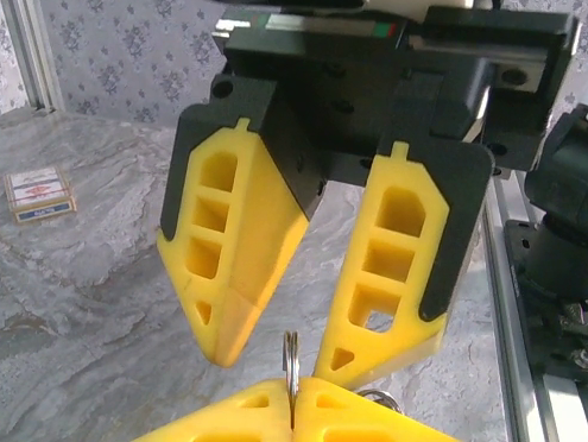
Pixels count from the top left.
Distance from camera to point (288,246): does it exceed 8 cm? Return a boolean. true
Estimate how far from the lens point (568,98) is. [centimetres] 60.9 cm
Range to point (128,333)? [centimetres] 34.8 cm
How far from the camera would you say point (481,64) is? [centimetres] 10.8 cm
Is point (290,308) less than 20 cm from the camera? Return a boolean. false
